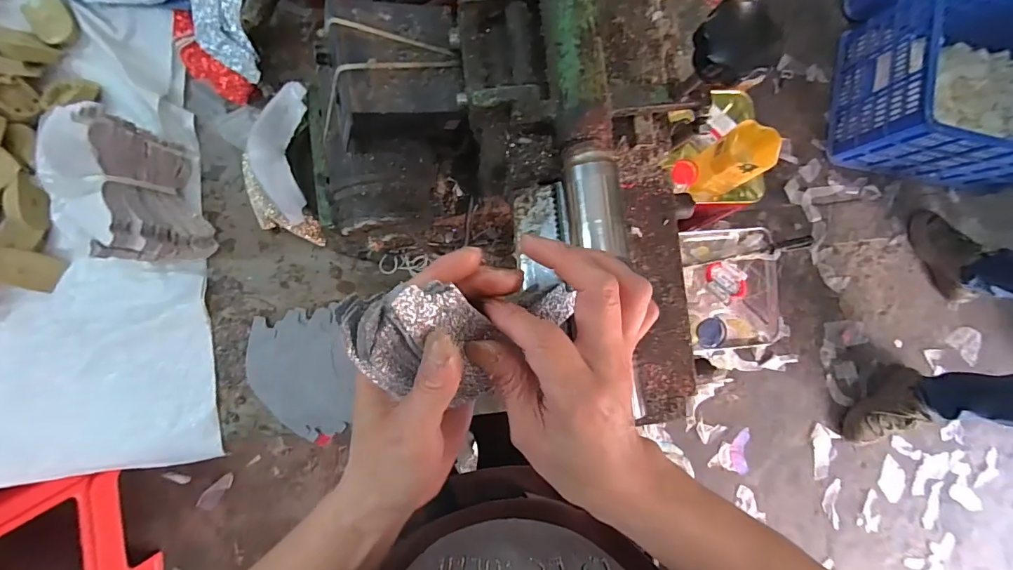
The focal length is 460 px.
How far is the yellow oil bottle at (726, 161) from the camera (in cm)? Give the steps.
Opposite edges: (674, 192), (778, 131)
True size ≈ 22.4 cm
Size in pixels = √((778 − 674)² + (192 − 131)²) = 121 px
Depth = focal length × true size ÷ size in pixels = 460 × 22.4 ÷ 121 = 85.2 cm
